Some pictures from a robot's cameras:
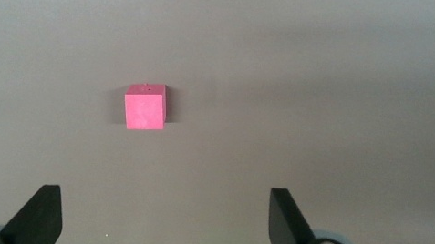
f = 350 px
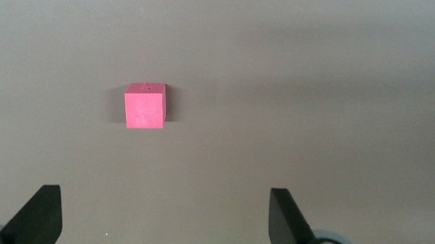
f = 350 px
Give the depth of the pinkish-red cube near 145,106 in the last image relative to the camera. 560 mm
